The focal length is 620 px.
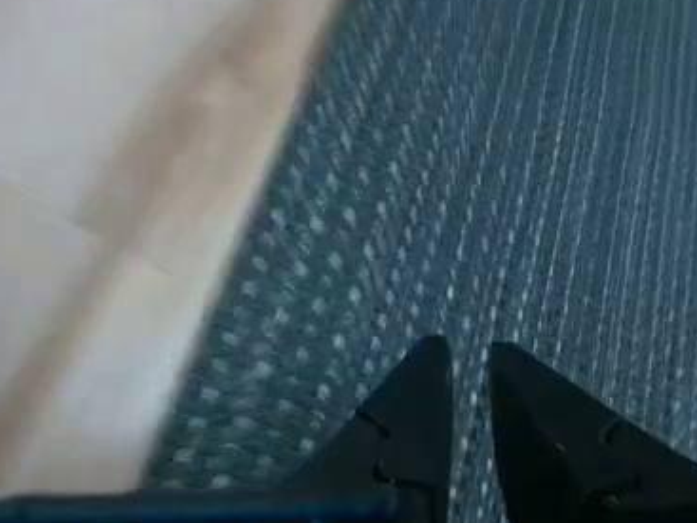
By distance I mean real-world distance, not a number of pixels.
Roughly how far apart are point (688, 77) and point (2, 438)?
23.0 centimetres

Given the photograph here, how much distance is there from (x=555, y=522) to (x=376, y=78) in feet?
0.352

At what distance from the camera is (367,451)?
0.067m

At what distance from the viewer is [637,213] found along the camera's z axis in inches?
7.11

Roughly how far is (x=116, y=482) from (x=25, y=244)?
0.135 feet

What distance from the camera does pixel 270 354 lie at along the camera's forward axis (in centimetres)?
12.0

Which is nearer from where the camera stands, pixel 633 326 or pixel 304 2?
pixel 304 2

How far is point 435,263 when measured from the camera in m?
0.142

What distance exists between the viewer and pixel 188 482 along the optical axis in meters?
0.109

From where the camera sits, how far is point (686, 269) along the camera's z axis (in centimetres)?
18.7

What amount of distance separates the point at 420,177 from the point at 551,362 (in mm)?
57

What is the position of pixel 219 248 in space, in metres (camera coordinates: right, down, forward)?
(-0.024, -0.003, 0.120)

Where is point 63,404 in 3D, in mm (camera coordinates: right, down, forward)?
(-45, 23, 103)

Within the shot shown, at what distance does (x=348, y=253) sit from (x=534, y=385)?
5.8 cm

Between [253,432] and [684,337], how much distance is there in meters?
0.137

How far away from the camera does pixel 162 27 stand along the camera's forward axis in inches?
4.90

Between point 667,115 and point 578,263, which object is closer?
point 578,263

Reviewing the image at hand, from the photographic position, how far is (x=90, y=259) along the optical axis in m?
0.110

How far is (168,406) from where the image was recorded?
0.110 meters

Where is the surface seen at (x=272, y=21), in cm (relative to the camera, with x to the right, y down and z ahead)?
(-1.6, -5.2, 13.6)

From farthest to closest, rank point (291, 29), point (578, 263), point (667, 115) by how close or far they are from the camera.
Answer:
point (667, 115)
point (578, 263)
point (291, 29)

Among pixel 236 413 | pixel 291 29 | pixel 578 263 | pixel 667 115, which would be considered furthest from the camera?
pixel 667 115

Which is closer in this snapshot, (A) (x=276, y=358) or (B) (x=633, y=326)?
(A) (x=276, y=358)
